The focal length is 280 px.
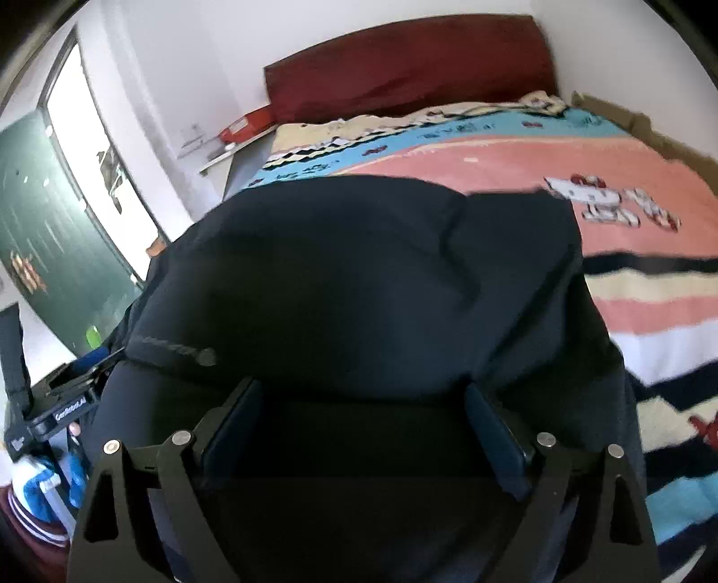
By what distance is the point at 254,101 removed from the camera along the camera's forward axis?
3.992 ft

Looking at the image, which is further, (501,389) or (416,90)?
(416,90)

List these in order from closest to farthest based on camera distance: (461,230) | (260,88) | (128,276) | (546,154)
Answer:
(461,230)
(546,154)
(260,88)
(128,276)

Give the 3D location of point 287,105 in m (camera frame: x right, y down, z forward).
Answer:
(-0.404, -1.049, 1.136)

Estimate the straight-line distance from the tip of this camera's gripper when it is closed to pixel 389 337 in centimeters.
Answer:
2.5

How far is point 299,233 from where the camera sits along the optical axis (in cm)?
15.3

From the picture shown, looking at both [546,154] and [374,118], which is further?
[374,118]

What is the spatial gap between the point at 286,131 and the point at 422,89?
71.6cm

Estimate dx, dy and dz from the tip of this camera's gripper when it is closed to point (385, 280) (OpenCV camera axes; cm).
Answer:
(0.9, -4.8, 0.5)

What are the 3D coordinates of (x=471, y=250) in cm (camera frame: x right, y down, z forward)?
(5.9, -3.0, 14.3)

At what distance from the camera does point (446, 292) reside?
131 millimetres

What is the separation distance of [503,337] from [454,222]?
74 mm

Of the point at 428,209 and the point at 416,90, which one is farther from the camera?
the point at 416,90

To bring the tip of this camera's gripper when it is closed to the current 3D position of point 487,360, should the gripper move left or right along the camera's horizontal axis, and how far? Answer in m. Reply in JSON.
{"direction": "right", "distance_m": 0.056}

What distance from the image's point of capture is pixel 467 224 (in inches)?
5.98

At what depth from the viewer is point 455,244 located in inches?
5.79

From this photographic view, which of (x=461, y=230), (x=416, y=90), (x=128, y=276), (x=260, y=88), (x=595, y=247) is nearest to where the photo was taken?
(x=461, y=230)

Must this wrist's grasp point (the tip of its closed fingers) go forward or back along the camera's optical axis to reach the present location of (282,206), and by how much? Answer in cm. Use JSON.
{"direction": "forward", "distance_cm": 2.9}

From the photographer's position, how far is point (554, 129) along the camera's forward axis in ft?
1.97

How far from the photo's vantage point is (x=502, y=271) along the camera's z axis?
0.13 meters

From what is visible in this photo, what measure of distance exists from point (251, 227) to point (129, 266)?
7.028ft

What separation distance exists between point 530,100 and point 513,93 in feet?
0.41

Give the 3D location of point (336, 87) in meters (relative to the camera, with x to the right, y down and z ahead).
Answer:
(-0.139, -1.066, 1.043)

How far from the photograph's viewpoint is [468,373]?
0.12 m

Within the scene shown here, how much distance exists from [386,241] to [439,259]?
0.101ft

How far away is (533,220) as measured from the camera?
0.470 ft

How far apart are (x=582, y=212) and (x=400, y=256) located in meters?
0.38
